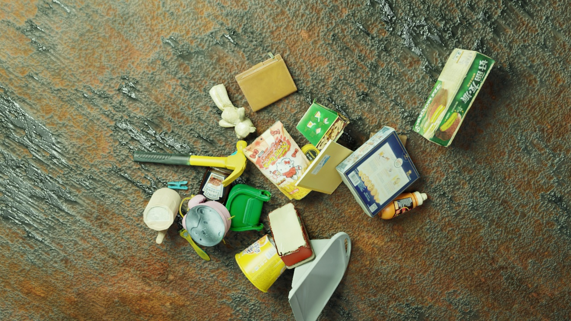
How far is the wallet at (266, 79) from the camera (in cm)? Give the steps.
Edges: (243, 94), (289, 71)
True span across the view ≈ 13.2 cm
Span in the image = sqrt((289 - 243)^2 + (94 - 71)^2) = 51 px
Focal length ≈ 410 px
Distance from the camera = focal length * true span / span in the image = 410 * 13.2 / 51 = 106.1 cm
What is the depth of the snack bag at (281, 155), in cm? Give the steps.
Edges: (259, 135), (307, 194)
True span across the view ≈ 20.3 cm
Span in the image = sqrt((307 - 259)^2 + (194 - 135)^2) = 76 px
Distance from the camera = focal length * true span / span in the image = 410 * 20.3 / 76 = 109.5 cm
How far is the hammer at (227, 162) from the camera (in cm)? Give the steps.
Edges: (133, 158), (246, 147)
True span across the view ≈ 30.0 cm
Span in the image = sqrt((246 - 133)^2 + (158 - 147)^2) = 114 px
Distance from the camera = focal length * true span / span in the image = 410 * 30.0 / 114 = 107.9 cm
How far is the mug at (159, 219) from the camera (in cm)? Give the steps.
Edges: (180, 196), (156, 242)
True span across the view ≈ 14.0 cm
Span in the image = sqrt((180 - 156)^2 + (242 - 196)^2) = 52 px
Distance from the camera = focal length * true span / span in the image = 410 * 14.0 / 52 = 110.4 cm
